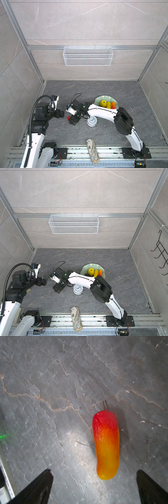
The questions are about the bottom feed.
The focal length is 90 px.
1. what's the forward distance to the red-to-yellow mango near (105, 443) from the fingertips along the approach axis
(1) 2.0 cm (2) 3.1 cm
2
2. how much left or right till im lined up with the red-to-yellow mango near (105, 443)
1.4 cm to the right
